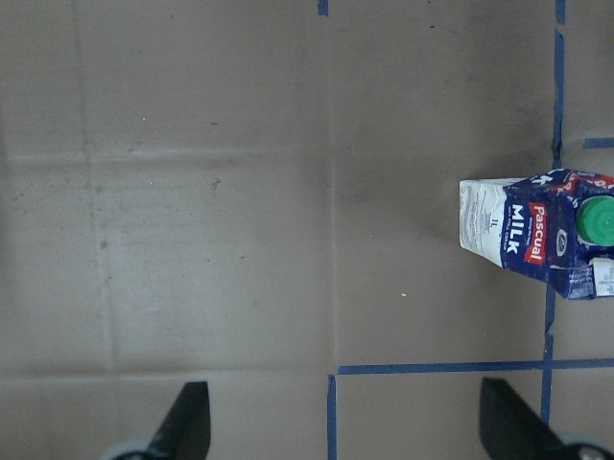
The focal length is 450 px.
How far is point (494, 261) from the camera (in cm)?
37.6
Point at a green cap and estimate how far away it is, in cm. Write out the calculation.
Pixel: (596, 215)
Edge pixels: (594, 197), (594, 243)
Span in pixels = 243 - 197 = 46 px
Actual span: about 2.9 cm
Distance = focal length * actual span / span in pixels = 450 * 2.9 / 46 = 28.4 cm
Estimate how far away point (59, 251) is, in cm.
47.5
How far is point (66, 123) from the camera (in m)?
0.456
